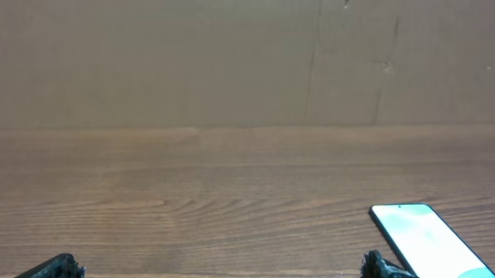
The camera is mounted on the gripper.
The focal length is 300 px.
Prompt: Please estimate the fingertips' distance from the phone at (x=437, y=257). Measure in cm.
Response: 30.8 centimeters

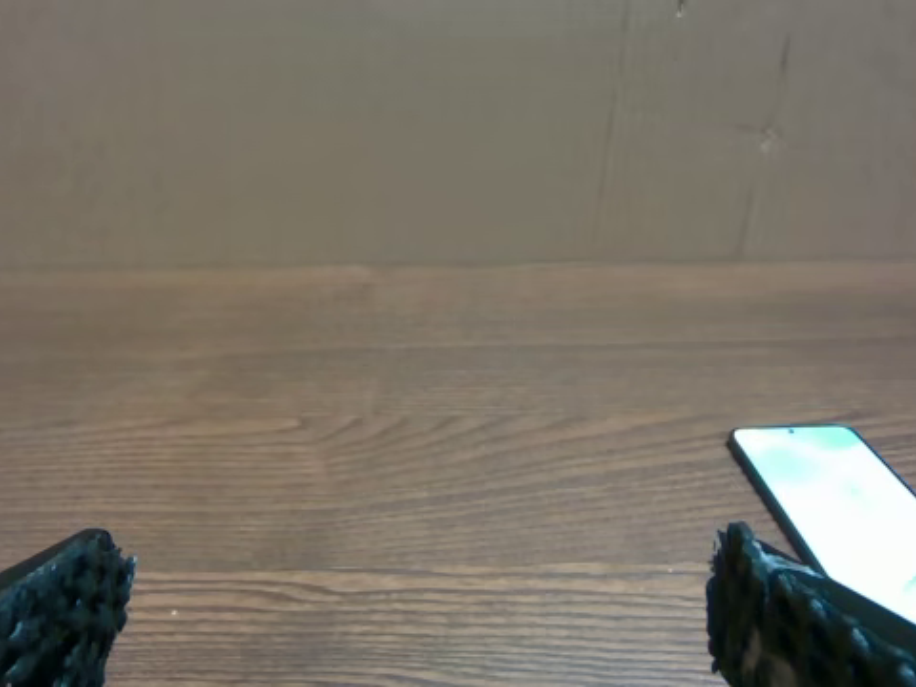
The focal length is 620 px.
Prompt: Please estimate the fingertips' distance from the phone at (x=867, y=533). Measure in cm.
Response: 30.8 centimeters

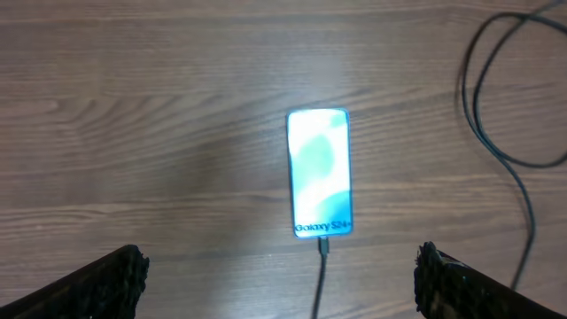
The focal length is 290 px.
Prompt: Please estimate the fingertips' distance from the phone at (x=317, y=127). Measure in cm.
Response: 27.2 centimeters

